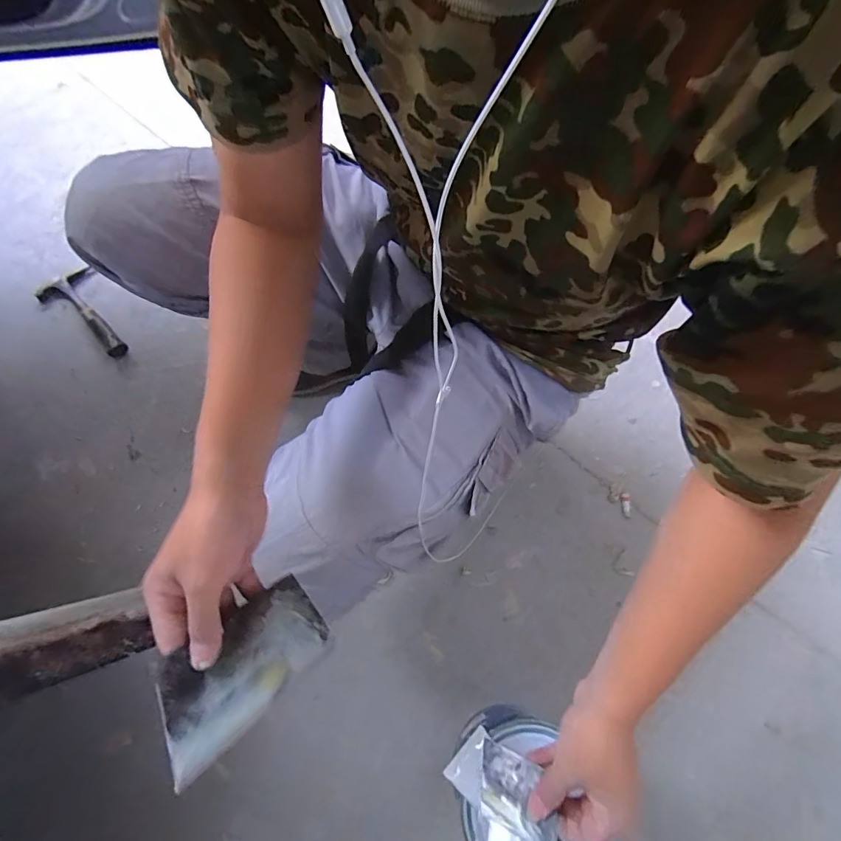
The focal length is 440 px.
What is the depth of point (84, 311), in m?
0.897
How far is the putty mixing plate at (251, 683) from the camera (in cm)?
33.4
